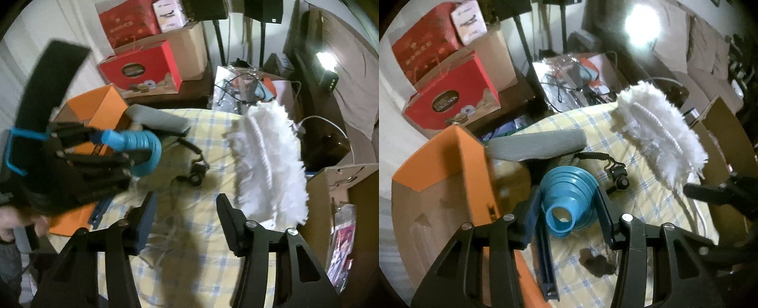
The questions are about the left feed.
The surface at [189, 35] from the white duster at [267, 161], distance (metres)? Reply in plain English. -> About 0.532m.
How far into the scene is the white duster at [267, 161], counting from the camera (metres)? Reply in plain English. -> Depth: 0.160m.
Now determine: the surface at [111, 117] or the surface at [164, 62], which is farther from the camera? Reply in plain English. -> The surface at [164, 62] is farther.
Which is further off, the surface at [303, 107] or the surface at [218, 179]? Reply in plain English. -> The surface at [303, 107] is further away.
